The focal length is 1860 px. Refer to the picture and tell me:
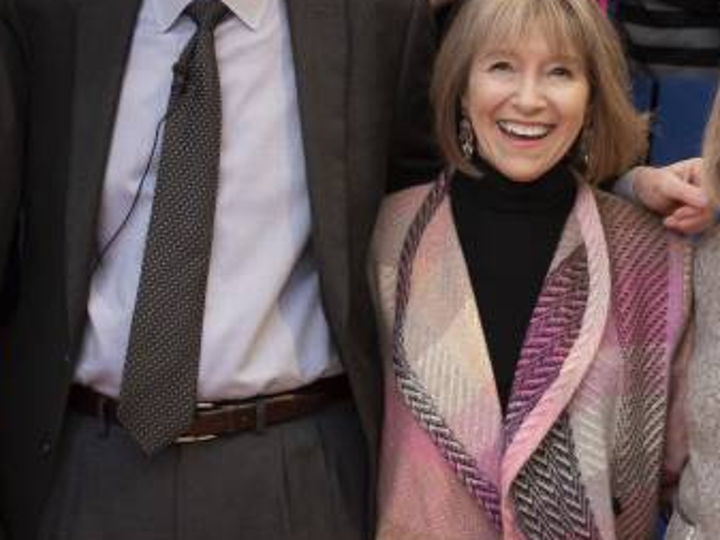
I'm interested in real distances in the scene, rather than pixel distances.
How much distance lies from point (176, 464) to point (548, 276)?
638 mm

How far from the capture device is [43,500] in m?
2.93

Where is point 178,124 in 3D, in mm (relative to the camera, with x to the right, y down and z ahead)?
(-277, -222, 2856)

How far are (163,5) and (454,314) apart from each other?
26.4 inches

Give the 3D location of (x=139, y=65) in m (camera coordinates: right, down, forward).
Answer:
(-0.35, -0.32, 2.95)

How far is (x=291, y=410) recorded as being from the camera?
9.53 ft

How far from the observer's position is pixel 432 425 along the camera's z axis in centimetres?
286

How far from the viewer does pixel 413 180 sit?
3151mm

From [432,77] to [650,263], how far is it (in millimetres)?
484

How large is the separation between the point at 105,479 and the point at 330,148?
0.61 metres

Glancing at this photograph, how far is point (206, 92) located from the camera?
286 cm

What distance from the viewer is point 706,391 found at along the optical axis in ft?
8.90

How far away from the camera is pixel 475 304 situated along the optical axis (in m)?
2.90

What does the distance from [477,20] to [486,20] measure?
0.06 ft

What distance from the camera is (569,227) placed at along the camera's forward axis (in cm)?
292

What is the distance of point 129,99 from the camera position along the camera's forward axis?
293cm

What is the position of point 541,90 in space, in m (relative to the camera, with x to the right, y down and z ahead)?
(0.28, -0.28, 2.89)

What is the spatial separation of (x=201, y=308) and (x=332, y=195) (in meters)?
0.27
